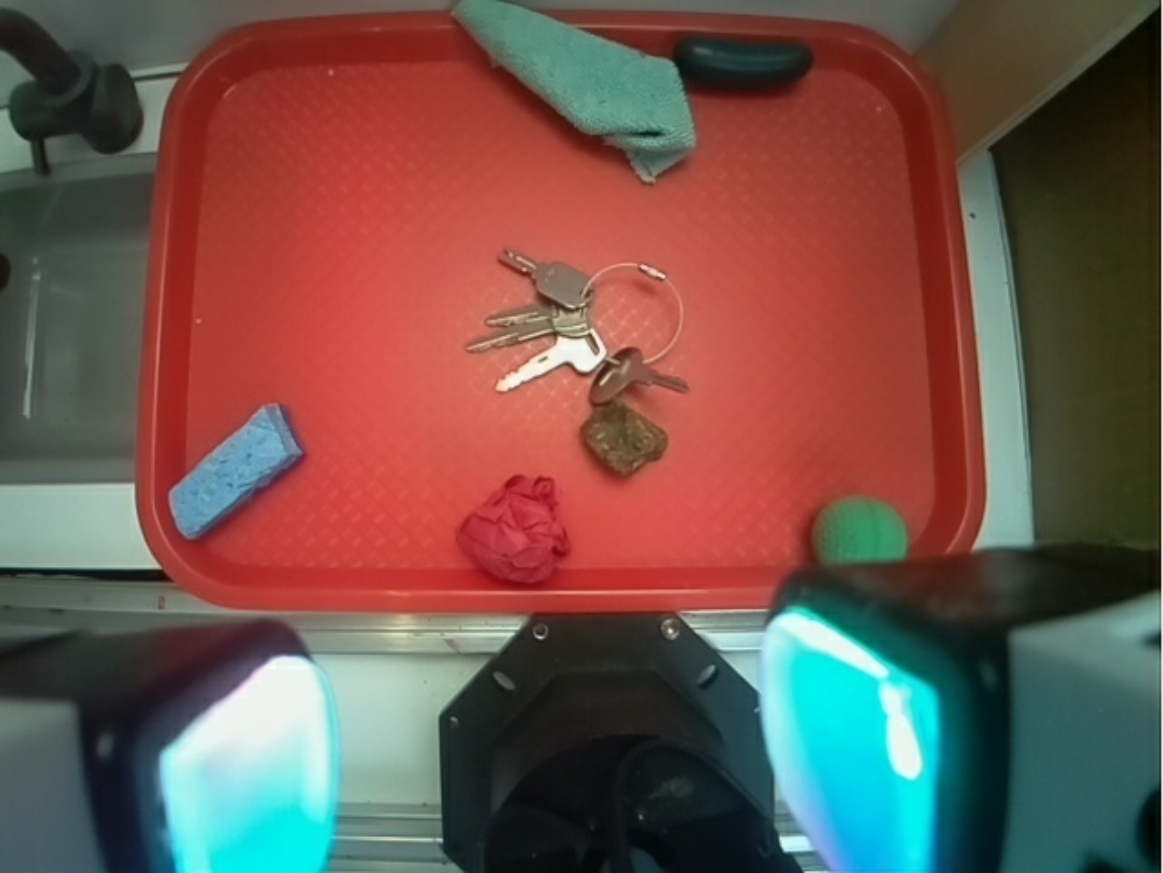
* **the blue sponge at pixel [235, 470] range from camera:** 27.1 cm
* **width across the blue sponge at pixel [235, 470]:** 2.9 cm
* **the red tray at pixel [366, 202]–the blue sponge at pixel [235, 470] distance:** 14.9 cm
* **approx. length of the blue sponge at pixel [235, 470]:** 6.9 cm
